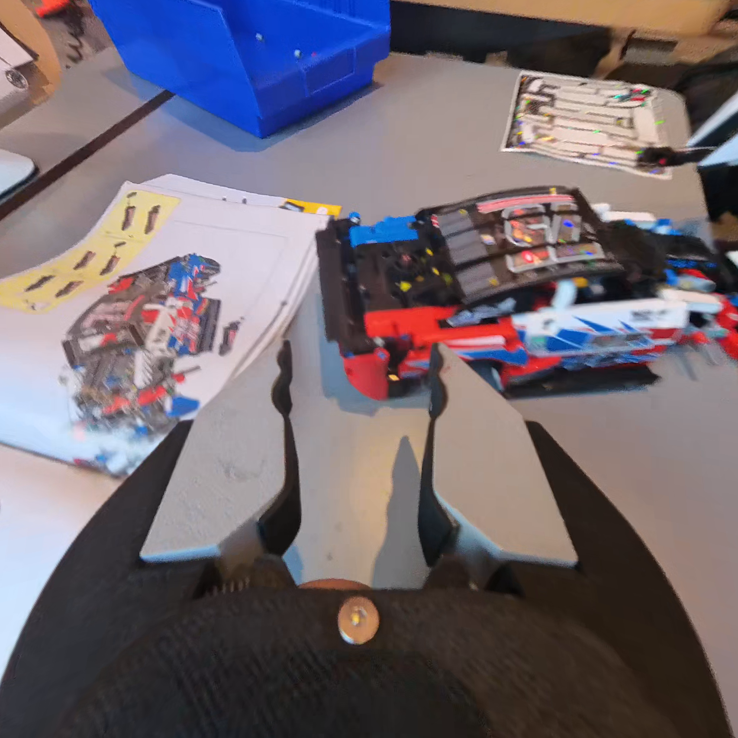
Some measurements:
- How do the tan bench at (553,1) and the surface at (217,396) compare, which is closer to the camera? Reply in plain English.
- Of the surface at (217,396) and the tan bench at (553,1), the one nearer the lens is the surface at (217,396).
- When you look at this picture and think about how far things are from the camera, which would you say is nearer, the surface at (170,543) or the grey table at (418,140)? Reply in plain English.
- Comparing the surface at (170,543) with the grey table at (418,140), the nearer to the camera is the surface at (170,543).
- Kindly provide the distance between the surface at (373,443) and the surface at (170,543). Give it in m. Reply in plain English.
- The direct distance between the surface at (373,443) and the surface at (170,543) works out to 0.147 m.
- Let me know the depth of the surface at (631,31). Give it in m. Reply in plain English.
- The camera sees the surface at (631,31) at a depth of 0.476 m.
